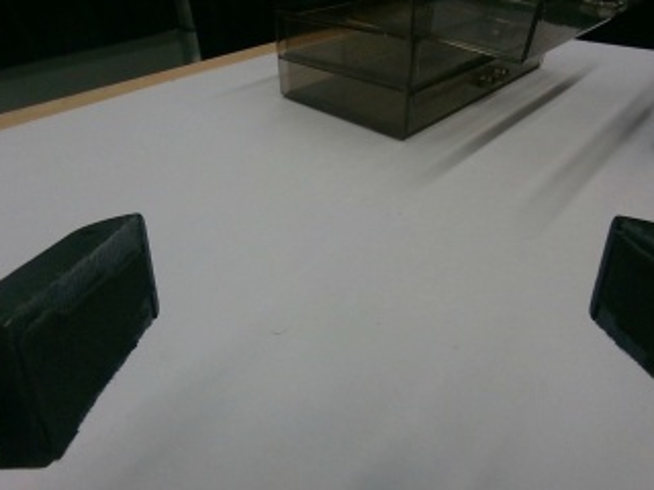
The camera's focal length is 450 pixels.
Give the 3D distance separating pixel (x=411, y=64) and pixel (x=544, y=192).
I'd say 11.7 cm.
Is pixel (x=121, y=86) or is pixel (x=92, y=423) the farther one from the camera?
Pixel (x=121, y=86), it's more distant.
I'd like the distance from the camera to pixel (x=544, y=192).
Pixel (x=544, y=192) sits about 26.0 cm away.
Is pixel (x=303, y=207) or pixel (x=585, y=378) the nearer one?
Pixel (x=585, y=378) is closer.
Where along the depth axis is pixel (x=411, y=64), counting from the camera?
The depth is 28.5 cm.
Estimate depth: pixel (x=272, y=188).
Roughly 27.4 cm from the viewpoint.
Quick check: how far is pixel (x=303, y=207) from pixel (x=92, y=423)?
My estimate is 14.8 cm.
